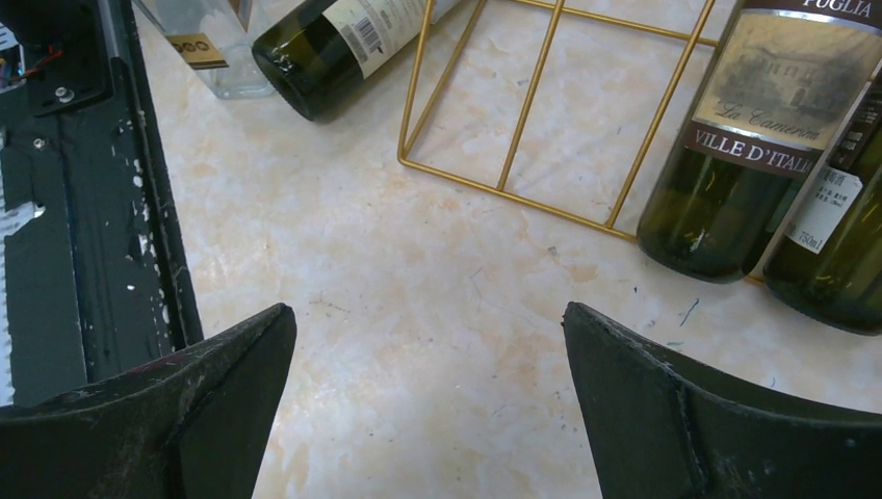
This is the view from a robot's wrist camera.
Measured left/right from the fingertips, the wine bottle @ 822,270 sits 8.8 in right.
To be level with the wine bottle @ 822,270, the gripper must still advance 3.0 in.
